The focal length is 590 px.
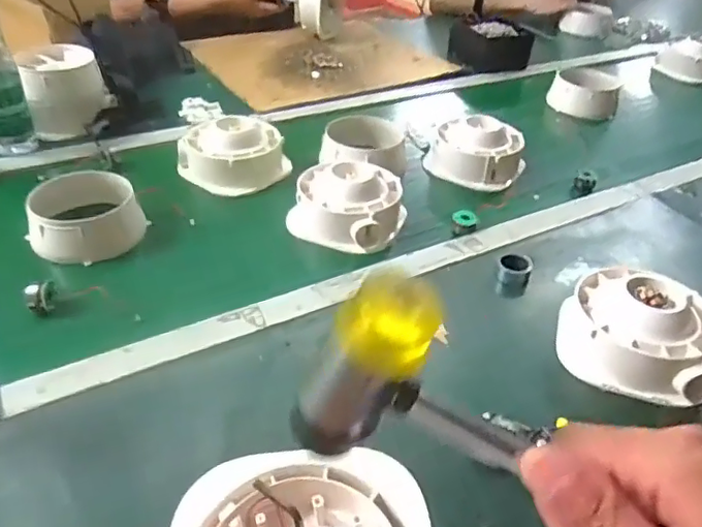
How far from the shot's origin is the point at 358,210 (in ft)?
2.237

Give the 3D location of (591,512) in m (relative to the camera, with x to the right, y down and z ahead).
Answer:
(0.082, 0.084, 0.201)

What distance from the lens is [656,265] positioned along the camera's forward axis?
68.3 centimetres

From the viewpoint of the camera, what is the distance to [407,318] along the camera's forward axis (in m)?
0.203

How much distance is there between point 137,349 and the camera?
0.557 m

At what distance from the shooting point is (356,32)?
1.379m

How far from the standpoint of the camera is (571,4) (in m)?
1.349

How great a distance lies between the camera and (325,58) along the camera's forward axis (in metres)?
1.161

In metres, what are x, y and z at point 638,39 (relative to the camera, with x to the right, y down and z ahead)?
(0.666, -0.517, 1.371)

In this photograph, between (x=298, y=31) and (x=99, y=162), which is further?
(x=298, y=31)

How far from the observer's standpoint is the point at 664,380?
1.711ft

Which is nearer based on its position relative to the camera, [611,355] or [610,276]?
[611,355]

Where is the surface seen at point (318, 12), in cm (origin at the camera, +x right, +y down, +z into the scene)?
(-6.6, -50.7, 119.9)

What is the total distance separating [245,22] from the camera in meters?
1.411

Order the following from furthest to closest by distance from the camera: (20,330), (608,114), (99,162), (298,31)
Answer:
(298,31), (608,114), (99,162), (20,330)

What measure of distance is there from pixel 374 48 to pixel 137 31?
18.01 inches

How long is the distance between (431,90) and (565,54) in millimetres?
515

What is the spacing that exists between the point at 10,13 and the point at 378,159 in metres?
1.533

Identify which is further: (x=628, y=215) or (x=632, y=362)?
(x=628, y=215)

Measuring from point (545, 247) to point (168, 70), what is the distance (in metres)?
0.731

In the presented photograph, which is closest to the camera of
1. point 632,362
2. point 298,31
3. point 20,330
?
point 632,362

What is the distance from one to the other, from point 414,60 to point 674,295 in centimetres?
80.0

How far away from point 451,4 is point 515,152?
0.785m
